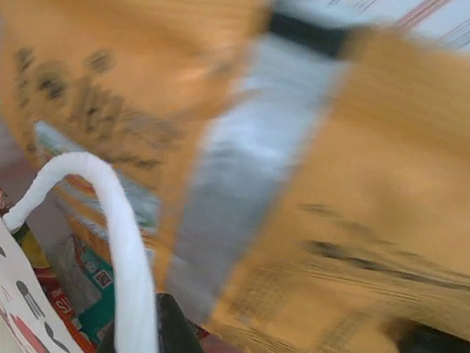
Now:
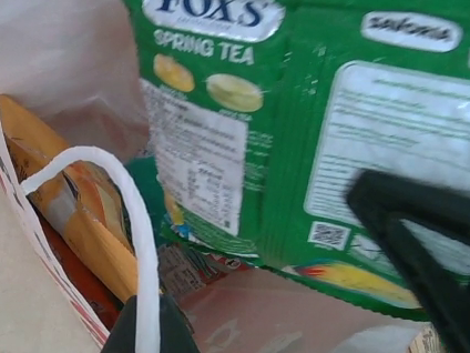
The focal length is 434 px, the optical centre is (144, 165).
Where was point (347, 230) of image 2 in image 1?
moved
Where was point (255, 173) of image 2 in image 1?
moved
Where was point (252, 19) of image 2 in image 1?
moved
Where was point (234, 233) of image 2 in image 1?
moved
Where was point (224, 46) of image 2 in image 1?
moved
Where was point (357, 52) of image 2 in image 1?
moved
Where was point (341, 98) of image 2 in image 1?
moved
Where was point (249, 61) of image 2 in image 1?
moved
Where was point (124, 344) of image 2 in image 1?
on the gripper
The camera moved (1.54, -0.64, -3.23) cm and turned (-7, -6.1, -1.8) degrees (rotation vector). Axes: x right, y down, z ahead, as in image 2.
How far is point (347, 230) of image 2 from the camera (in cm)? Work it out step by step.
Same point in image 1: it moved, so can't triangulate
Depth ≈ 14.6 cm
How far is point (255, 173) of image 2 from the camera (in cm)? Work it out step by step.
Same point in image 1: it moved, so can't triangulate
Depth ≈ 15.3 cm
